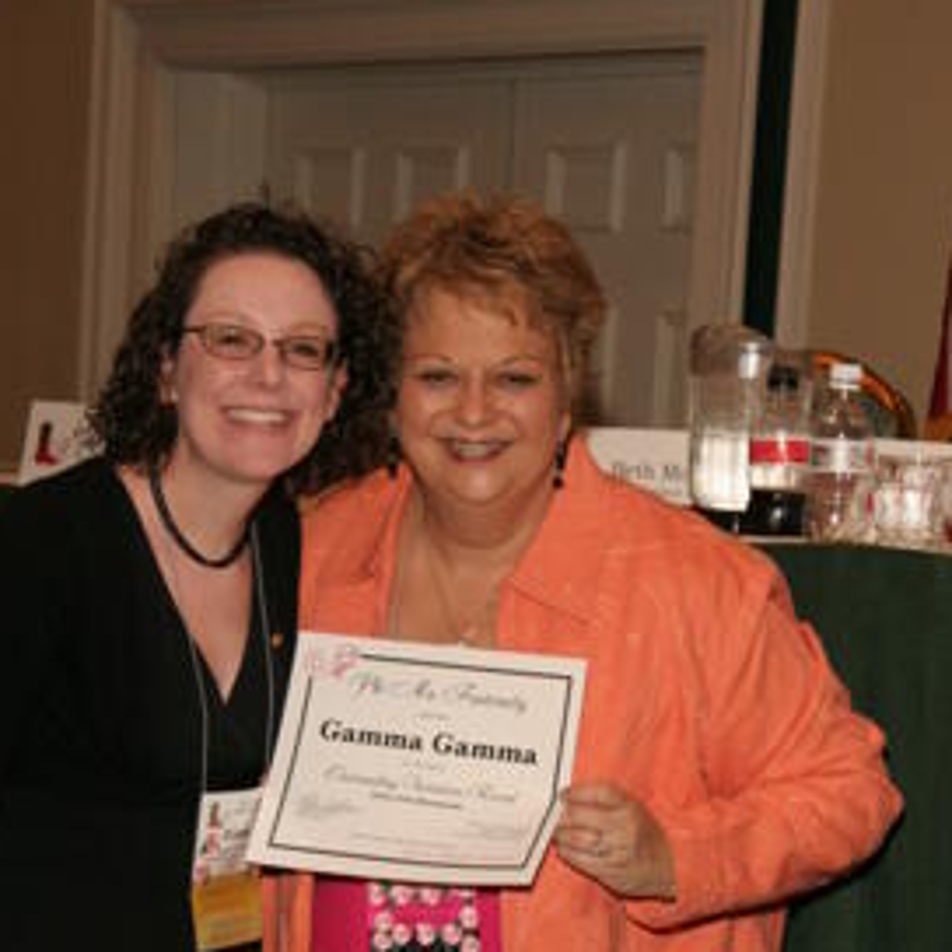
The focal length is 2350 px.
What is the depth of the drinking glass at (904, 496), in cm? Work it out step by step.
Endpoints: (908, 454), (908, 549)
True span: about 10.8 cm
Span in pixels = 549 - 454 = 95 px
Distance from the camera = focal length * true span / span in pixels = 2350 * 10.8 / 95 = 267.2 cm
